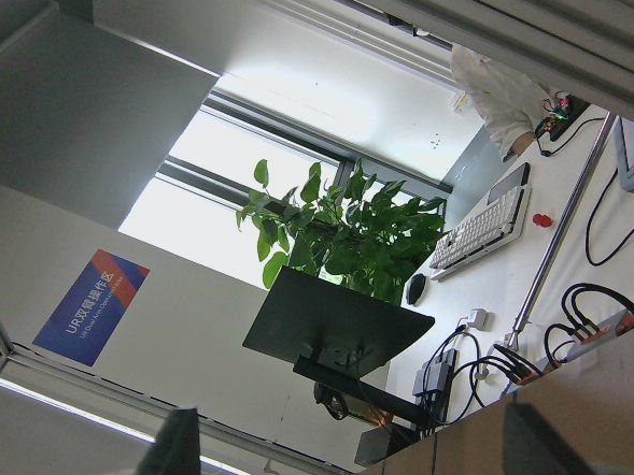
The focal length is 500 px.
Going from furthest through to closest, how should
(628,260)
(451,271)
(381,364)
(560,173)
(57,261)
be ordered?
(57,261) → (451,271) → (381,364) → (560,173) → (628,260)

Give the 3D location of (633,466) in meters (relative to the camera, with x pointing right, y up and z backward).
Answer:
(0.308, -0.224, -0.487)

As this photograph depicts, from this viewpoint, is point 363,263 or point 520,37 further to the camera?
point 363,263

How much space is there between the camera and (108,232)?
9.106 ft

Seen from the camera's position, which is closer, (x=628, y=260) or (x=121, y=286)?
(x=628, y=260)

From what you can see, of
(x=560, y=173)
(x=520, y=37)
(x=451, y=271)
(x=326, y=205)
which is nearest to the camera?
(x=520, y=37)

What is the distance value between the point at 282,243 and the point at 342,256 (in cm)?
38.3

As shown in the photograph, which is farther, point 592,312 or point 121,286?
point 121,286

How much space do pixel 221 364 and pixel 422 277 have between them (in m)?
1.356

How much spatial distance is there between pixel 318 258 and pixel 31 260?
61.97 inches

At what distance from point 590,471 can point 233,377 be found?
2.521 meters

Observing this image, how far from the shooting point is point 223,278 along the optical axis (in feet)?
9.244

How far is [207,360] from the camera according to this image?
2.513 m

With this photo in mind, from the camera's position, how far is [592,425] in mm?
559

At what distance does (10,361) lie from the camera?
1192 mm

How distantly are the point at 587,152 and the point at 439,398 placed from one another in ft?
1.916

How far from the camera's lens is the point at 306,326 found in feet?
3.602

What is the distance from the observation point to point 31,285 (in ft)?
8.096

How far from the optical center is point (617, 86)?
0.333 m

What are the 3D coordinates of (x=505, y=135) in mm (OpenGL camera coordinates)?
(574, 310, -1532)

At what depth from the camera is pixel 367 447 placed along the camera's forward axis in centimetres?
124.9

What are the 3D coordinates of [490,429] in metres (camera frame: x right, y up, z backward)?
(0.258, -0.287, -0.750)

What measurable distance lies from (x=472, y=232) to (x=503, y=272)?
198 millimetres
